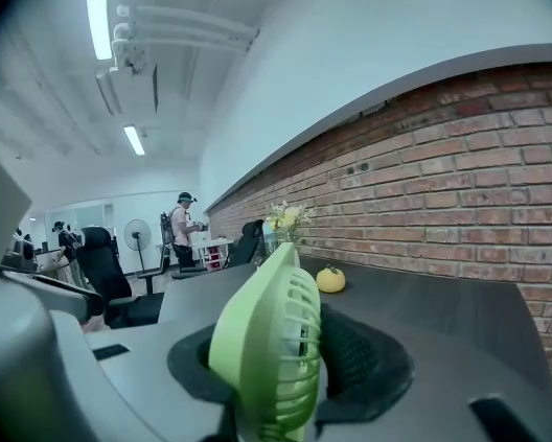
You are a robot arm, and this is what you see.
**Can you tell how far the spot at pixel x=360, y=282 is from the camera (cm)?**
50.4

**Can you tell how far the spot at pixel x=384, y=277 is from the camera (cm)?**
49.1

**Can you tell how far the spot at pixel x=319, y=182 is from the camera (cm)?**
86.2

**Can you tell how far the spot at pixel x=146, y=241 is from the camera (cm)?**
379.0

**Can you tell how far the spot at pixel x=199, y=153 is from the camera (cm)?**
422.8

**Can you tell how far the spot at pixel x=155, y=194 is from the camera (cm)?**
397.4

